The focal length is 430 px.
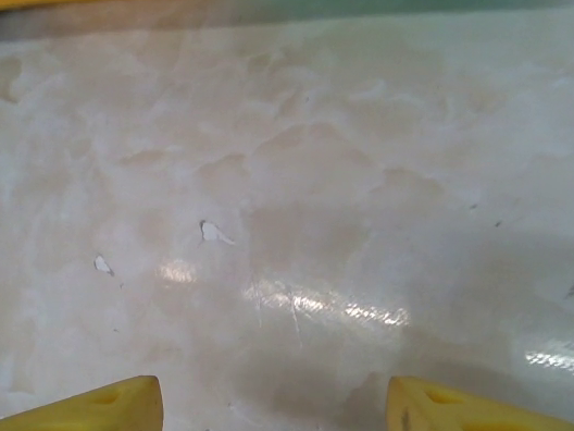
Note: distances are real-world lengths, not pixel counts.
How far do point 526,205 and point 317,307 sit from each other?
0.225ft

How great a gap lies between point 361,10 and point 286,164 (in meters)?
0.06

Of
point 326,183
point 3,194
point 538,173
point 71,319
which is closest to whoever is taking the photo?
point 538,173

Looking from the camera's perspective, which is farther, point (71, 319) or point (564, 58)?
point (71, 319)

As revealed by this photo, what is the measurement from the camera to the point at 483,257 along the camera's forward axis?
125 millimetres

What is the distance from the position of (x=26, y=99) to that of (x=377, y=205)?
182mm

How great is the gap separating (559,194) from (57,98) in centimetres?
20.9

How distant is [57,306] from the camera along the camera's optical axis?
0.575ft

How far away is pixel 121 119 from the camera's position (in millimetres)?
185

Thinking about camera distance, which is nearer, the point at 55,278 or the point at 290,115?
the point at 290,115

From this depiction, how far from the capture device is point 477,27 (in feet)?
0.46

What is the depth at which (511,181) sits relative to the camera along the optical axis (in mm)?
127

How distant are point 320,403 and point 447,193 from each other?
0.249ft

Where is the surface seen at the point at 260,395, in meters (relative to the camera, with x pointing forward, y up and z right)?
(0.138, -0.059, -0.009)

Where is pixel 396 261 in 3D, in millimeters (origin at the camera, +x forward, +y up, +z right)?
(133, -14, 34)

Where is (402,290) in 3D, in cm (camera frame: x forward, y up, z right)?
(13.0, -2.3, 3.5)

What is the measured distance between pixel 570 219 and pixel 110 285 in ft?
0.52

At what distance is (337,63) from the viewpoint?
15.5cm

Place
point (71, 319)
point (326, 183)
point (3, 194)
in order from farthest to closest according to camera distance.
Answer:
point (3, 194) > point (71, 319) > point (326, 183)

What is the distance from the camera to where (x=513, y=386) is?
0.12 meters

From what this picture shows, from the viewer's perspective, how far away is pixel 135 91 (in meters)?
0.19

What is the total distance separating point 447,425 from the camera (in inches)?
2.67

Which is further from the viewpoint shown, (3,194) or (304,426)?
(3,194)
